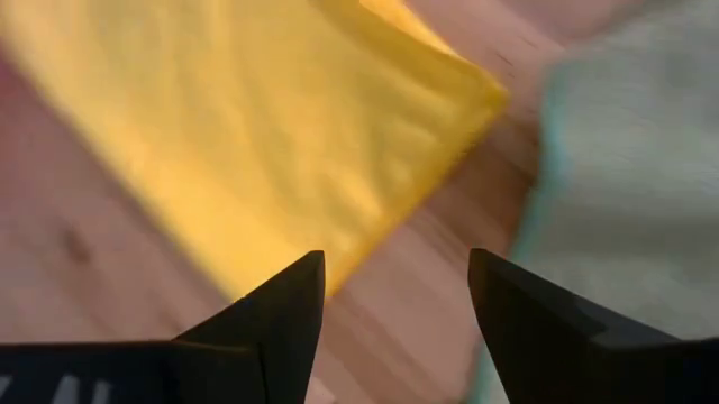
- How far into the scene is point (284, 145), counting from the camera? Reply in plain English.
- The estimated depth of point (284, 145) from the camera is 218 millimeters.
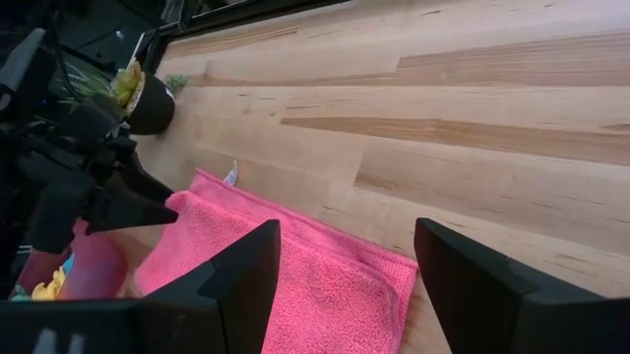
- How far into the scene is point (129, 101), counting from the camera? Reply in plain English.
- The estimated depth of point (129, 101) from the camera is 456 millimeters.
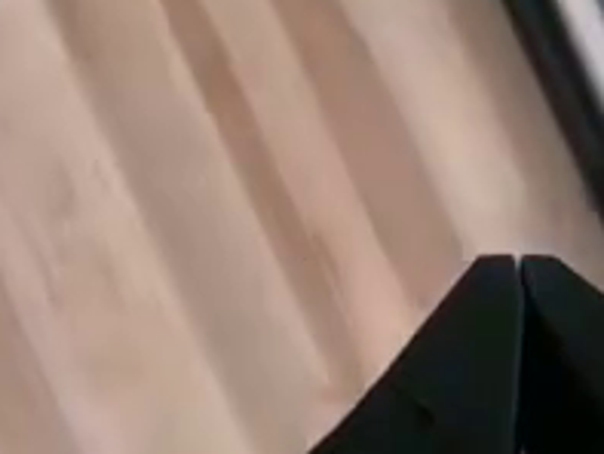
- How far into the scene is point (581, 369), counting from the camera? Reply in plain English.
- The estimated depth of point (581, 369) from the camera is 77 millimeters.
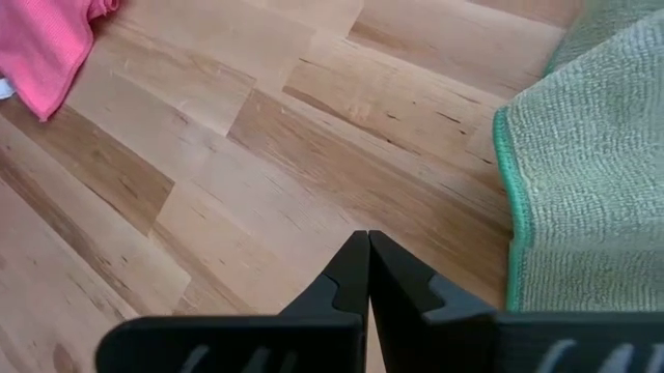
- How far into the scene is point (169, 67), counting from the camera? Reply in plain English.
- The estimated depth of point (169, 67) from the camera is 254 millimeters.
